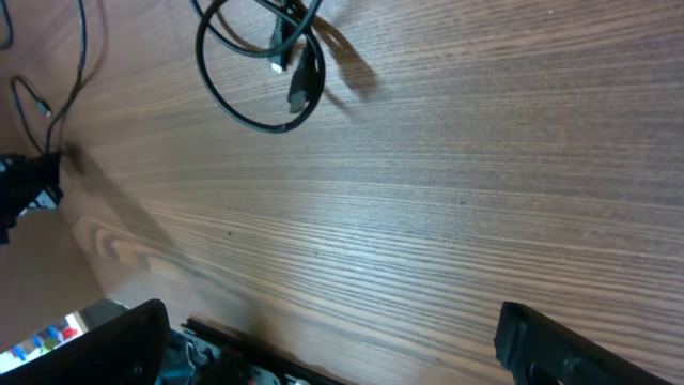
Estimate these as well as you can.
Measured from the camera, the farther of pixel (27, 322) and pixel (394, 40) is pixel (27, 322).
Subtracting the depth of pixel (302, 153) from that of pixel (271, 203) gives 5.1 cm.
Pixel (126, 191) sits 54.2 cm from the camera.
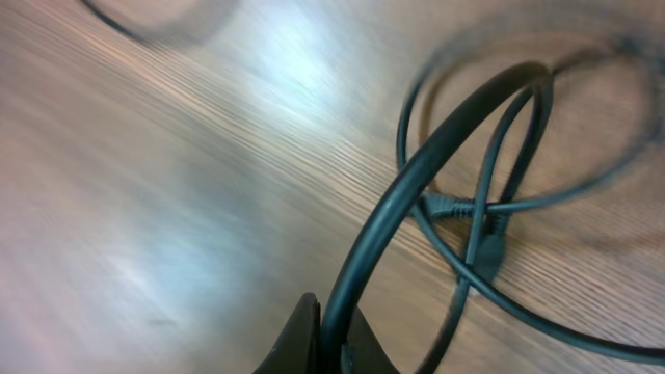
Pixel (376, 45) sits 20.9 cm from the camera.
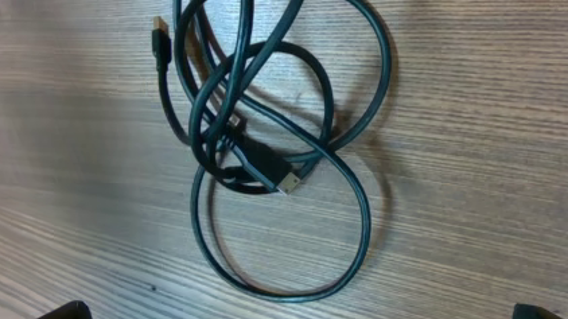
Pixel (426, 73) sits 23.9 cm from the camera.
